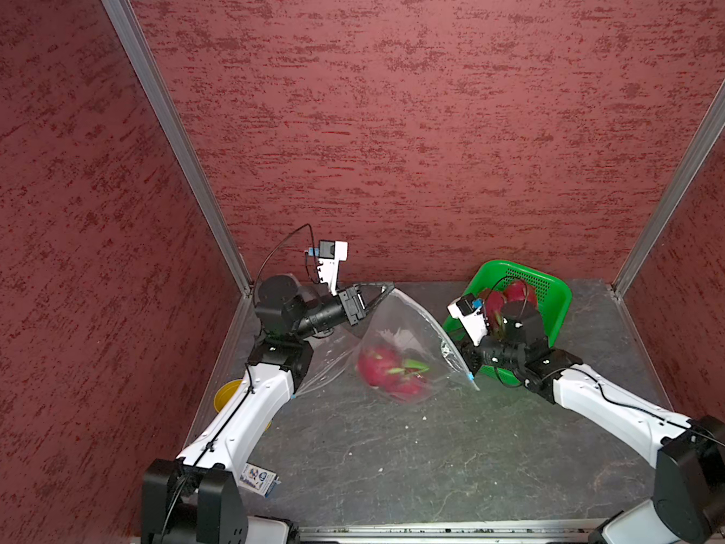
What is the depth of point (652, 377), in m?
1.092
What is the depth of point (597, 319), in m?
1.158
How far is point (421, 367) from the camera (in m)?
0.821
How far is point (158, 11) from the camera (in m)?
0.727
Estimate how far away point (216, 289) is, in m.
1.095
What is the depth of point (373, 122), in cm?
87.1
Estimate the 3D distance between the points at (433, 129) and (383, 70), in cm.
15.7
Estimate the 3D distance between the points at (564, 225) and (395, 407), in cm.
68.1
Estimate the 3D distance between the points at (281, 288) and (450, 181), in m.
0.579
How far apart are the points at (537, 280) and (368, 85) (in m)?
0.674
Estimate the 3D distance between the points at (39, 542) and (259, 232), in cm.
80.2
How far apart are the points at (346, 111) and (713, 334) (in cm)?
95.9
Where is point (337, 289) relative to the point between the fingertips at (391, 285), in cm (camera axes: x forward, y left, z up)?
-5.6, 8.6, -1.1
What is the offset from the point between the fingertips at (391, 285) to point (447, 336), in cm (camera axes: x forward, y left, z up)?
2.4, -10.2, -9.2
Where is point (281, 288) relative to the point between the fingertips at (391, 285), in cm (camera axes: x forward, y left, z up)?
-12.1, 15.6, -1.5
